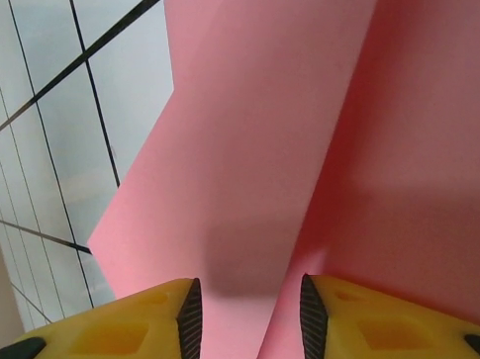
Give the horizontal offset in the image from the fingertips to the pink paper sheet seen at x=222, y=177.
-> 0.8 cm to the left
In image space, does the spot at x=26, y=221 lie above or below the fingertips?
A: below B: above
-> B: above
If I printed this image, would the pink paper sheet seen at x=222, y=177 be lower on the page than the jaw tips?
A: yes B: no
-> B: no
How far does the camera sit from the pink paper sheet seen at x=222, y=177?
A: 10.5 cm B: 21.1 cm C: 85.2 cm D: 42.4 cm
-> A: 10.5 cm
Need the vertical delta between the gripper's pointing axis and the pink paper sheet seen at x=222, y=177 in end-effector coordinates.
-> 2.0 cm up
